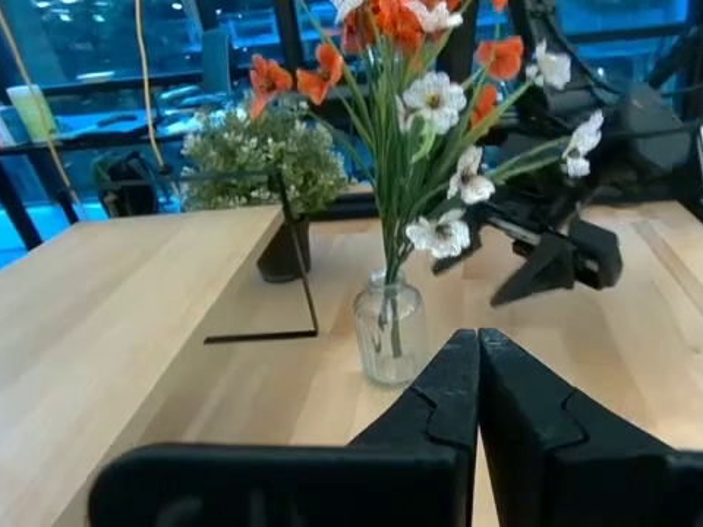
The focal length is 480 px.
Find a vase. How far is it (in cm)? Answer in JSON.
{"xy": [390, 330], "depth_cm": 40.1}
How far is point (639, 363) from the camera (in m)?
0.43
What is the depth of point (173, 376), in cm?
24.4
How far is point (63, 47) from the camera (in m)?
3.12
